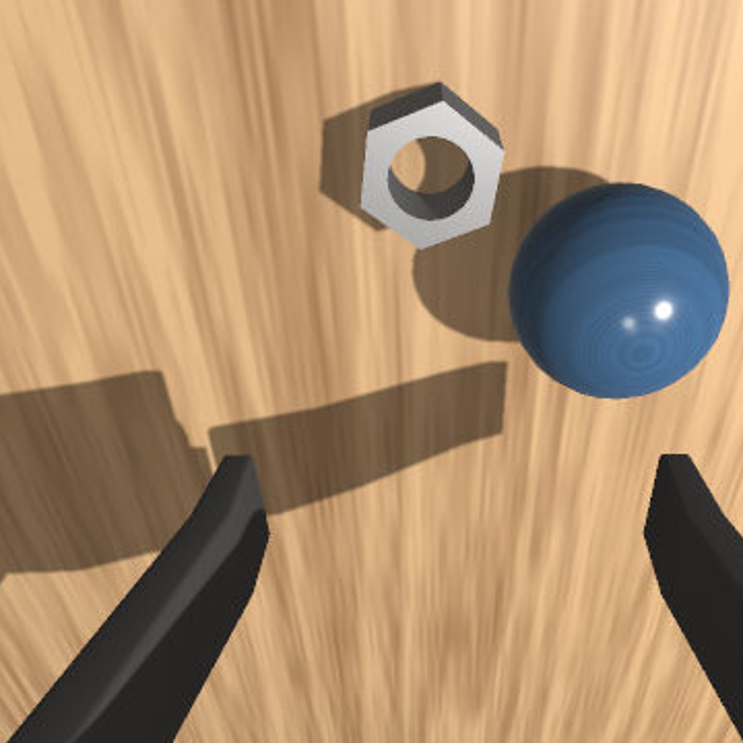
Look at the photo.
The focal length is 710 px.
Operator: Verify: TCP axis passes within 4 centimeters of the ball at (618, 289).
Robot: No.
